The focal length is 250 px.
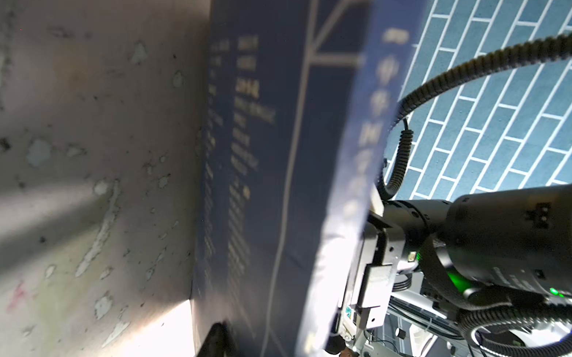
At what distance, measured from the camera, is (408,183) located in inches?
30.12

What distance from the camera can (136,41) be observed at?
8.7 cm

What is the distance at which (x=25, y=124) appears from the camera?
60 mm

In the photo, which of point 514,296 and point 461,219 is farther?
point 461,219

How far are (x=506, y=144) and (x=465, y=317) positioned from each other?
67.3cm

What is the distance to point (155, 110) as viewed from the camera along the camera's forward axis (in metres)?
0.102

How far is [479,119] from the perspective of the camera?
684 millimetres

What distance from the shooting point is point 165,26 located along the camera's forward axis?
97mm

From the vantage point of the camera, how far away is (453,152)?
0.716 meters

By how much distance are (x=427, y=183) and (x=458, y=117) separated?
0.171 meters

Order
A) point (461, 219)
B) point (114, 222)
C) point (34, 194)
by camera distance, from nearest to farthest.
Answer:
point (34, 194), point (114, 222), point (461, 219)

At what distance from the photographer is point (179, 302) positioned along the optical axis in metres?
0.172

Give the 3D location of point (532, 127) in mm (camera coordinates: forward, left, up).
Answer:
(657, -556, 107)

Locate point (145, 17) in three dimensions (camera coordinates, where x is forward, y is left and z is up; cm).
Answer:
(8.8, 5.3, 5.6)

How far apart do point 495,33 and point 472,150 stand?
0.246 m

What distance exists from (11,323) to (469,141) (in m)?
0.845

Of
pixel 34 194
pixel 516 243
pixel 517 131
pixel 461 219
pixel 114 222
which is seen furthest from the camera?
pixel 517 131

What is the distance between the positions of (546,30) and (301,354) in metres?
0.840

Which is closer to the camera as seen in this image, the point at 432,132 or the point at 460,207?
the point at 460,207

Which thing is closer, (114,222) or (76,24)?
(76,24)

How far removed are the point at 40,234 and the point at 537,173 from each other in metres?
0.898

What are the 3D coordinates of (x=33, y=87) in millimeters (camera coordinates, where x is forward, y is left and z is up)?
(61, 70, 24)

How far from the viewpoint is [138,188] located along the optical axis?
10.5 centimetres
